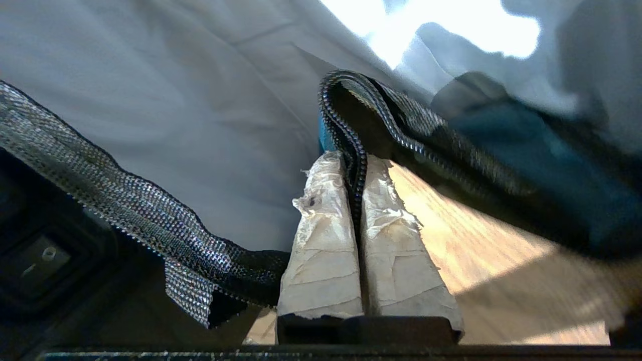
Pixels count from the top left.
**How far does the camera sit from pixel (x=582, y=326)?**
13.1 inches

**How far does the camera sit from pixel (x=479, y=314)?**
15.7 inches

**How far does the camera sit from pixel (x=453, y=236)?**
13.2 inches

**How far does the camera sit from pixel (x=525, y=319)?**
14.3 inches

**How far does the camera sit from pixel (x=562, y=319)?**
13.3 inches

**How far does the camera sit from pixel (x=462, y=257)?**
13.7 inches

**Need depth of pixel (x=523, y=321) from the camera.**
14.4 inches

